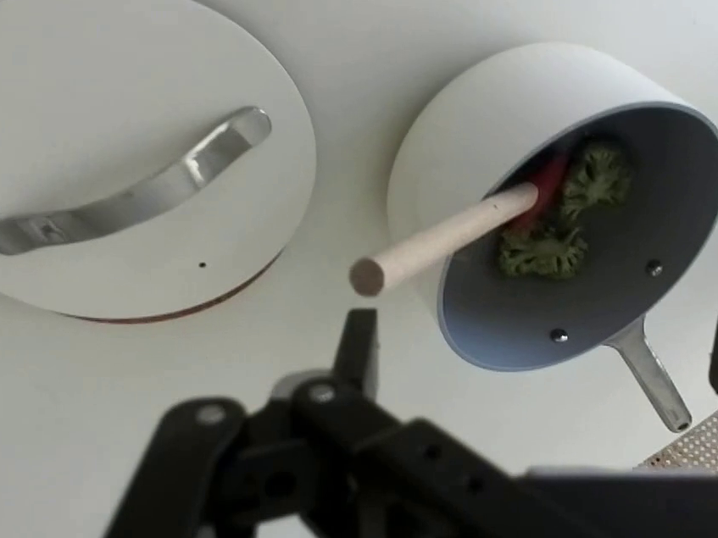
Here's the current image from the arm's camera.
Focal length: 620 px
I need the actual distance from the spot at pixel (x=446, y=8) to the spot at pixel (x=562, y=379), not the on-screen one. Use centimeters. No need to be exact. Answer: They're about 46 centimeters apart.
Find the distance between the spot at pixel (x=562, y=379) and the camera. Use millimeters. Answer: Close to 684 millimeters.
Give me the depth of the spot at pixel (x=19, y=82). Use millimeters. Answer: 317 millimeters.
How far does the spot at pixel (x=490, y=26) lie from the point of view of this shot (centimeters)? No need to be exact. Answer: The camera is 38 centimeters from the spot at pixel (x=490, y=26).
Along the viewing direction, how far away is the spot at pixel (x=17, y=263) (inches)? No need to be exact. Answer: The camera is 15 inches from the spot at pixel (x=17, y=263).
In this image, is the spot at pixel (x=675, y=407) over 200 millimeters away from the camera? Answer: Yes
